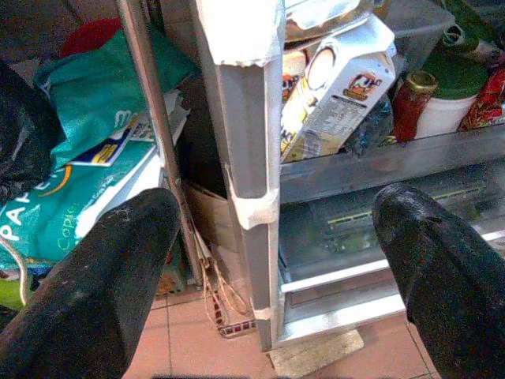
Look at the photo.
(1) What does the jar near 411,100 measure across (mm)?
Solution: 37 millimetres
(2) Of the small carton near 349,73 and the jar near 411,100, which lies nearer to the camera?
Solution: The small carton
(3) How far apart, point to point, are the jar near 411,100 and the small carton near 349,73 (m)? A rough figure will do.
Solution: 0.12 metres
